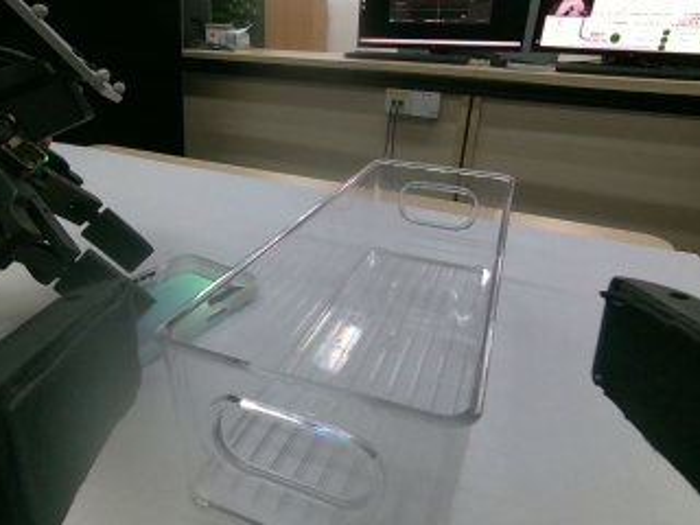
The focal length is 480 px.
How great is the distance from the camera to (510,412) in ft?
0.750

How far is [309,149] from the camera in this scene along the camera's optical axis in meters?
1.678

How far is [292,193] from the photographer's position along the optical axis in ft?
1.630

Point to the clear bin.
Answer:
(375, 318)

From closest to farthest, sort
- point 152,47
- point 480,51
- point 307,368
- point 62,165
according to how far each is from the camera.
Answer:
point 307,368 < point 62,165 < point 152,47 < point 480,51

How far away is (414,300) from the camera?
1.034ft

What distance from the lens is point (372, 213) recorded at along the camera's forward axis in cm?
35.9

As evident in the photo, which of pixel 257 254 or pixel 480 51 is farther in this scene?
pixel 480 51

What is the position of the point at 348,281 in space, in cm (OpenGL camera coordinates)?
(-0.1, -1.3, -33.5)

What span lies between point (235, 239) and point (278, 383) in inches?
10.82

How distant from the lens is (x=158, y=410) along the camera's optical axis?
21.4 cm

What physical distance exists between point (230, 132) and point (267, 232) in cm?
146.5

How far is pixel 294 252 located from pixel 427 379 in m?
0.094

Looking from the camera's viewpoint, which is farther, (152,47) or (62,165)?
(152,47)

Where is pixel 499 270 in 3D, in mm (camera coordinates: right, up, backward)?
(62, -3, -200)

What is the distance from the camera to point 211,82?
5.525 ft

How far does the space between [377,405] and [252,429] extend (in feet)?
0.339

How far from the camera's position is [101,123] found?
1.297m

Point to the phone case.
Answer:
(189, 289)
